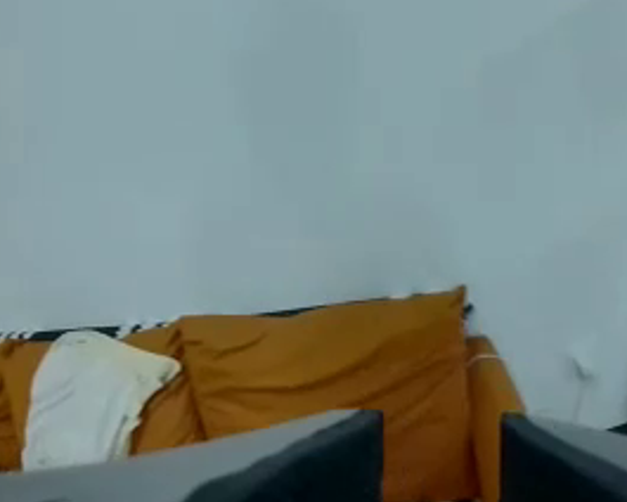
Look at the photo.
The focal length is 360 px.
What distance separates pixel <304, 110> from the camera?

26.1in

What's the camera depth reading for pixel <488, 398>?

20.9in

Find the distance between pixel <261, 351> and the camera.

24.5in

